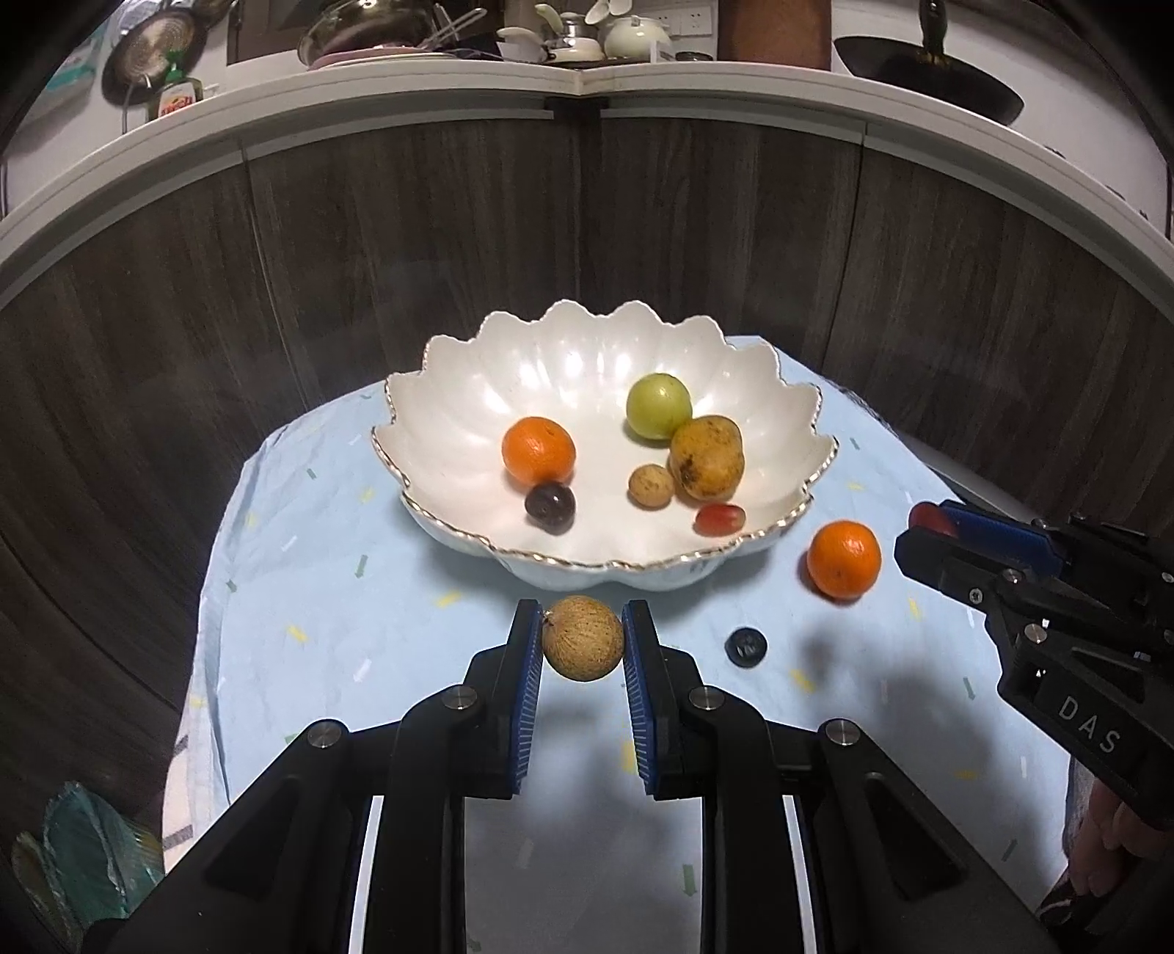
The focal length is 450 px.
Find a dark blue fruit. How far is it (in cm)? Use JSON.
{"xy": [552, 501], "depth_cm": 25.0}
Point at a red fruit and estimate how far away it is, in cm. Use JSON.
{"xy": [927, 514], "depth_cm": 12.8}
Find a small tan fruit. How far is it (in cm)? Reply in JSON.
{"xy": [580, 630], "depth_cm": 10.6}
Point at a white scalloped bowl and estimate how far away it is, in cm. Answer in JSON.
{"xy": [569, 365], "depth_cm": 36.6}
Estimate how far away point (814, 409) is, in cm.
26.1
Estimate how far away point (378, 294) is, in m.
0.417
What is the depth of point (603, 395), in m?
0.364
